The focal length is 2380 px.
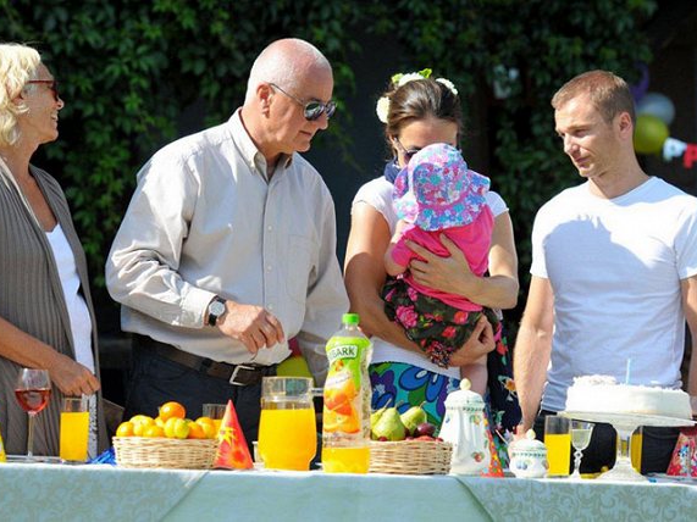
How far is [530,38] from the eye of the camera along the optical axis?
13.4 meters

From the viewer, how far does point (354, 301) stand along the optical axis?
22.7 ft

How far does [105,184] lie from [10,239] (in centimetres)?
584

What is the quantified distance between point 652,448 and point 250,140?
1.46 m

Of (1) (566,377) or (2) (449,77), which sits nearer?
(1) (566,377)

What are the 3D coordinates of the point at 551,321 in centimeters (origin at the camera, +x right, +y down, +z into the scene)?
(64, 19, 750)

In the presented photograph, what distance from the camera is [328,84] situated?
21.9ft

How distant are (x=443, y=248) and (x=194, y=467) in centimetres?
206

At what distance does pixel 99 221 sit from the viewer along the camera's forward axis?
1221cm

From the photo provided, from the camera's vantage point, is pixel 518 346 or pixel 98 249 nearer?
pixel 518 346

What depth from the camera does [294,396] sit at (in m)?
4.86

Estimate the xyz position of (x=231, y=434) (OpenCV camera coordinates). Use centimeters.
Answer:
(-25, 37, 503)

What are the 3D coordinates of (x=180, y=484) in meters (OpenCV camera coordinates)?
(-0.32, 0.43, 4.51)

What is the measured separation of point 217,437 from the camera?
499 centimetres

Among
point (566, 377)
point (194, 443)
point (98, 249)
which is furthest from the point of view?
point (98, 249)

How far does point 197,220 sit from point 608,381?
4.91ft

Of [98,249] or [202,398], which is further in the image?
[98,249]

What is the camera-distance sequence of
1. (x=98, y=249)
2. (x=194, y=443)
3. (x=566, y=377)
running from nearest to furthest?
1. (x=194, y=443)
2. (x=566, y=377)
3. (x=98, y=249)

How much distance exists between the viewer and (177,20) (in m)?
12.1

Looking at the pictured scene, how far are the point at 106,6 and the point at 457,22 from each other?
227 cm

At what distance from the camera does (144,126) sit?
11.9 meters

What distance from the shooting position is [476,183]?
6616 millimetres

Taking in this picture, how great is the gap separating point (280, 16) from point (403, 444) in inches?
314
